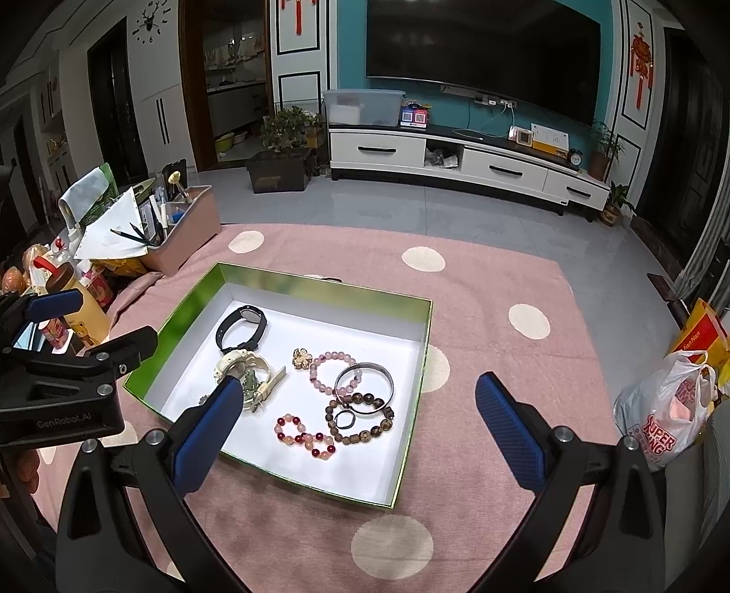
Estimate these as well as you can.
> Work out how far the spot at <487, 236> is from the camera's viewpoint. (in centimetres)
135.8 centimetres
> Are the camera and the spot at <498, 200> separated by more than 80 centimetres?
yes
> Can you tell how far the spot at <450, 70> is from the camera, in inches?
51.7 inches
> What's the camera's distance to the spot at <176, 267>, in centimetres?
43.8 centimetres
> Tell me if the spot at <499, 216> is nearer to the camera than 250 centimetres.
yes
